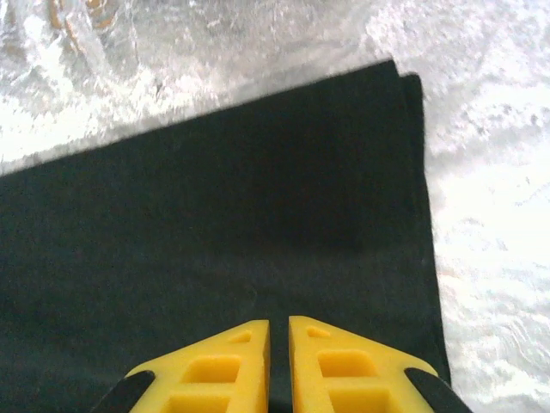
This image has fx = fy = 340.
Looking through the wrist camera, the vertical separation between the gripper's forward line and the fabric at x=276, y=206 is 2 cm up.
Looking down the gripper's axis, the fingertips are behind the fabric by 4 cm.
